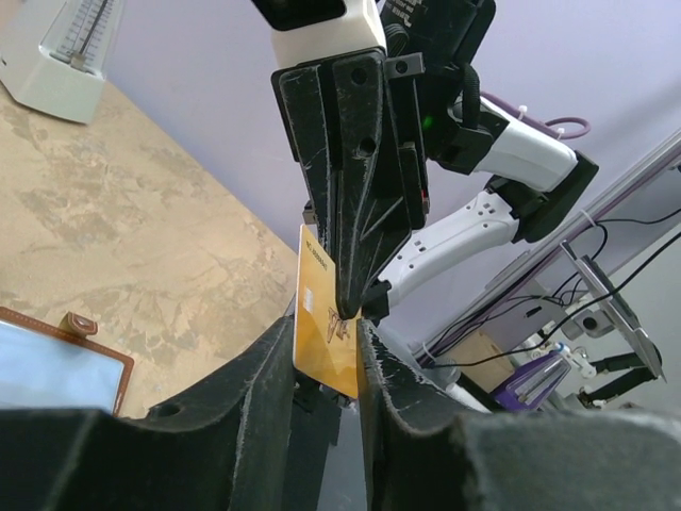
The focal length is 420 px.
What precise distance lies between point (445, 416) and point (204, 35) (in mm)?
802

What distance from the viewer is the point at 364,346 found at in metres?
0.11

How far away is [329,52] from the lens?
0.21 meters

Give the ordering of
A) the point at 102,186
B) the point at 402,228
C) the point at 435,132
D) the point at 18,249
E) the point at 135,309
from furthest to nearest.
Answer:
1. the point at 102,186
2. the point at 135,309
3. the point at 18,249
4. the point at 435,132
5. the point at 402,228

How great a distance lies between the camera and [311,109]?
0.20 m

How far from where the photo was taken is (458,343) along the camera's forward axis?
2.752 ft

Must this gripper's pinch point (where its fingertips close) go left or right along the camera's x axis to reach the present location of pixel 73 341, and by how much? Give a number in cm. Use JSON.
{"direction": "left", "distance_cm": 19.9}

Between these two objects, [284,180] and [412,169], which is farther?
[284,180]

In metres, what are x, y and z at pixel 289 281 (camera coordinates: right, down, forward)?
(-0.096, 0.038, 0.695)

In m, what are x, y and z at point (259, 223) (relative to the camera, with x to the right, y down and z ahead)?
(-0.163, -0.066, 0.767)

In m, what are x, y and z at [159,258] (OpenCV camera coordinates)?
(-0.221, -0.001, 0.484)

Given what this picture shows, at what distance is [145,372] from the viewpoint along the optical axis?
0.36 m

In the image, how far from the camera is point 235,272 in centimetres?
58.7

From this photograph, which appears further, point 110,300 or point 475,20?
point 110,300

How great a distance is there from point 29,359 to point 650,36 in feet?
2.85

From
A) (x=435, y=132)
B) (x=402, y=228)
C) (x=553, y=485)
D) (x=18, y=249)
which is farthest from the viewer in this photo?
(x=18, y=249)

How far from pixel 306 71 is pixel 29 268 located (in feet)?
1.00

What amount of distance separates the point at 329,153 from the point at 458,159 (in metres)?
0.16

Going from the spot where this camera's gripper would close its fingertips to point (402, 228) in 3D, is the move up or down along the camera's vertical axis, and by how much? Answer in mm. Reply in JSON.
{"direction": "up", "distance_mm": 42}

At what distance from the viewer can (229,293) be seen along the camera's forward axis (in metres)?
0.54

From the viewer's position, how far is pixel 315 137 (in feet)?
0.67

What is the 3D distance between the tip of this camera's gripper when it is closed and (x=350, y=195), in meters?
0.07

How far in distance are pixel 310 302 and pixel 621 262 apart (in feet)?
2.68

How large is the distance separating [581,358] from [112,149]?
1405 mm

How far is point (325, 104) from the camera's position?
0.671 feet

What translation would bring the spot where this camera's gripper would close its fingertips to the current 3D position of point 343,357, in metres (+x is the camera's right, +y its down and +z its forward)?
(0.006, 0.019, 0.034)

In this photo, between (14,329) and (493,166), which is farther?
(493,166)
